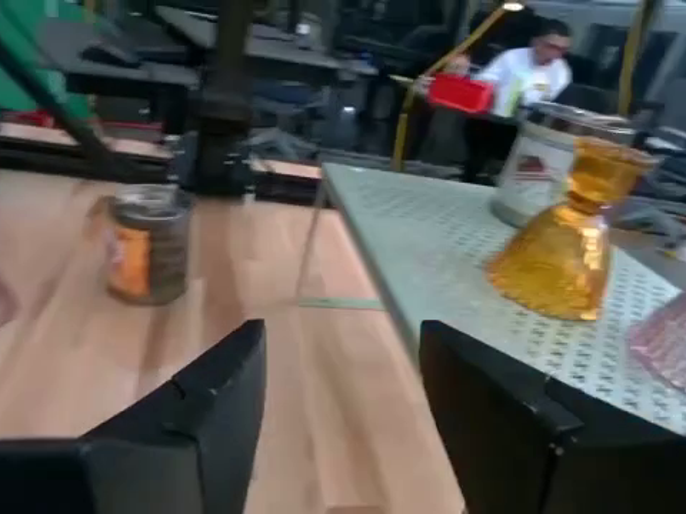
**Question:** How much farther away does the point at (97, 206) sit than the point at (622, 132) in centimetres?
**Answer:** 22.5

**Question:** Find the depth of the point at (307, 104). Give it in centimetres.
**Answer:** 361.5

**Question:** How far away from the viewer does the point at (229, 146) sit in centimetres?
**Answer:** 64.8

